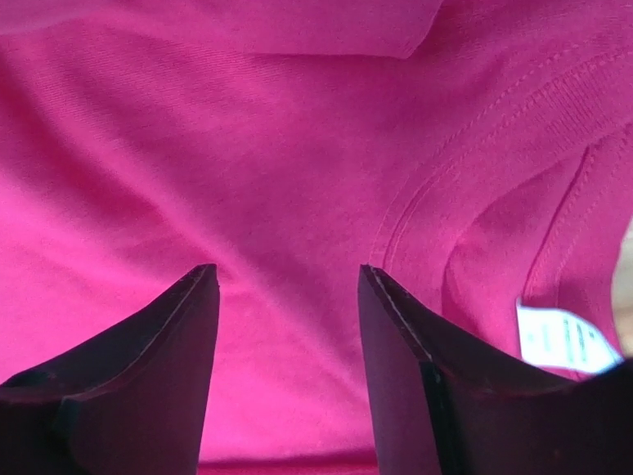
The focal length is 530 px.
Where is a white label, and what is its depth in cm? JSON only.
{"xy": [566, 343], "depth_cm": 18.0}
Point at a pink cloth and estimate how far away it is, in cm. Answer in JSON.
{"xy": [289, 104], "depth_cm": 15.8}
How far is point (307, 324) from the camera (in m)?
0.20
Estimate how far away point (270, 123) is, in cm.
16.2
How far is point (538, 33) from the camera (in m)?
0.13
